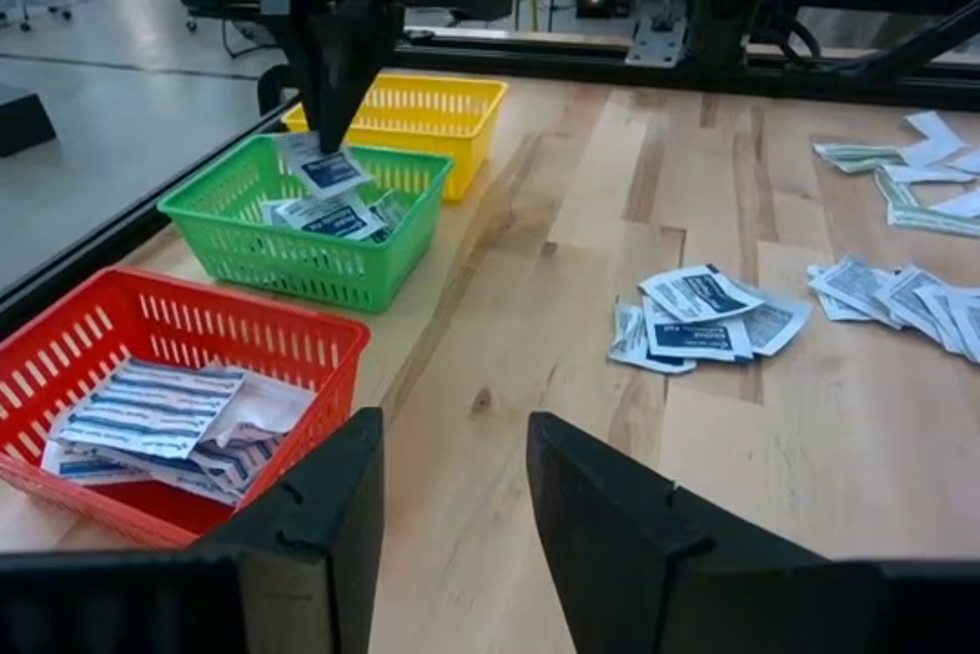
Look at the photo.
If I poke the green basket at <336, 271> on its left side, will it slide toward the centre of the photo?
Answer: Yes
Which side of the frame should the arm head for if it wants to avoid the green basket at <336, 271>: right or left?
Answer: Right
